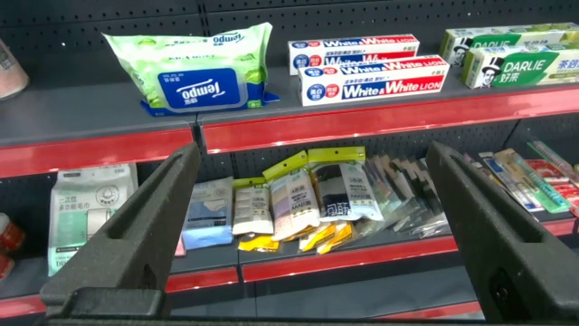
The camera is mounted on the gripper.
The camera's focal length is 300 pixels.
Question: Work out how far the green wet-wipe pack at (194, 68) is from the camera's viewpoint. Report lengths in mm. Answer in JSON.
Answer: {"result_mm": 362}

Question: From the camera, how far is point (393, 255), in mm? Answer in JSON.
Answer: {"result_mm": 710}

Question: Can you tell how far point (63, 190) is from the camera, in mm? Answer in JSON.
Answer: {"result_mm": 701}

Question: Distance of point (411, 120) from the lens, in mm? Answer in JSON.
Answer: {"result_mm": 428}

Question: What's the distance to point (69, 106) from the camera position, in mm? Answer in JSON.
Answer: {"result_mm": 448}

